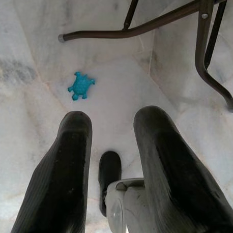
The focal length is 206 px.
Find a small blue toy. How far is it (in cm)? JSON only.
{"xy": [81, 86], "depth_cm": 66.4}
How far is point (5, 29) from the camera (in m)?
0.680
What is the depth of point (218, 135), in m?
0.696
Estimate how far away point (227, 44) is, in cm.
74.1
